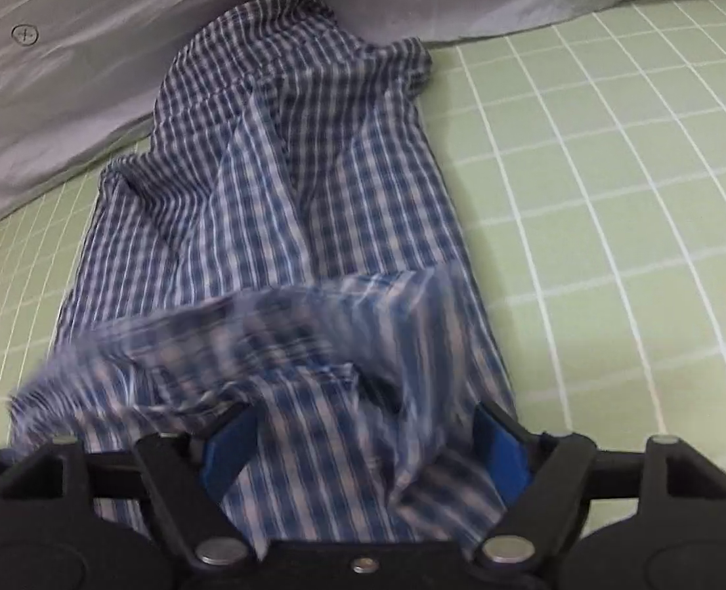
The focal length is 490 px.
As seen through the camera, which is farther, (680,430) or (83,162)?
(83,162)

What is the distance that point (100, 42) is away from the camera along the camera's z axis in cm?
33.6

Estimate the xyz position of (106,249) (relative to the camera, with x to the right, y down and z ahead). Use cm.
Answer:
(-16.9, -3.0, 29.0)

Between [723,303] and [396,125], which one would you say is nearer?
[723,303]

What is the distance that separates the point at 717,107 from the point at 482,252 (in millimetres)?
180

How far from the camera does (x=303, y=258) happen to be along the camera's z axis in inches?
8.24

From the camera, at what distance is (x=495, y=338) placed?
20.9cm

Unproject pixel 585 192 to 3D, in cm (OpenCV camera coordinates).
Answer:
(11.3, -5.2, 22.7)

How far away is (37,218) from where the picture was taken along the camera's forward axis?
44.4 cm

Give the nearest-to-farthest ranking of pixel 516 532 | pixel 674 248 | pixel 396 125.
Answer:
pixel 516 532
pixel 674 248
pixel 396 125

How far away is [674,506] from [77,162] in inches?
21.07

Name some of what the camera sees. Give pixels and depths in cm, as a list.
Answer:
- blue-and-white checked cotton shirt [293,202]: 22.1 cm

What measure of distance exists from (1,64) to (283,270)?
0.394 meters

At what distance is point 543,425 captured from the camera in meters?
0.182

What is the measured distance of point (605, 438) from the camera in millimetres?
171

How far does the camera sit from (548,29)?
0.304 metres

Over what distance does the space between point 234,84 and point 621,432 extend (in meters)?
0.327

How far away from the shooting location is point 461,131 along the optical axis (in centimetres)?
27.8
